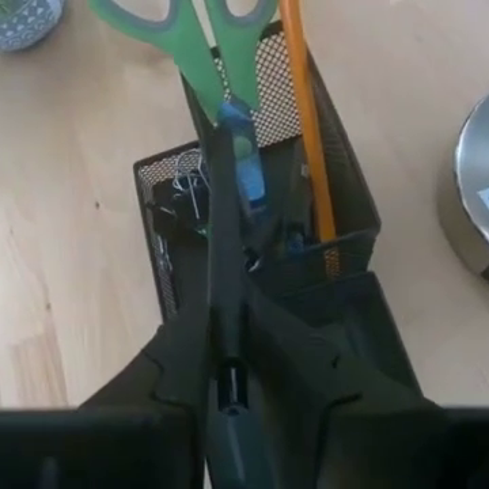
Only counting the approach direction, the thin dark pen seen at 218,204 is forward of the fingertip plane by 1.4 in.
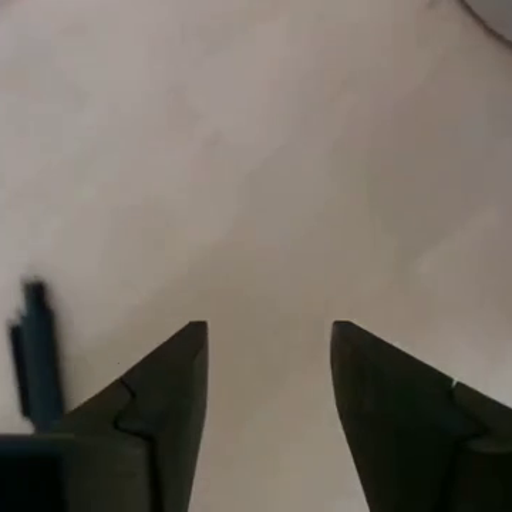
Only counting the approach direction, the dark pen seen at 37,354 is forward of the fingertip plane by 0.8 in.
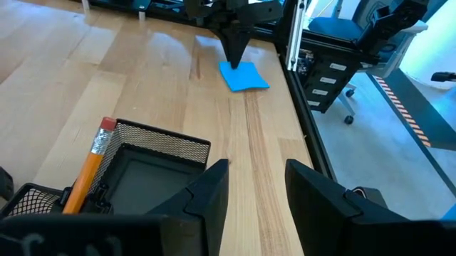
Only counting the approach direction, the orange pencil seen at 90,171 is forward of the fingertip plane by 0.5 in.
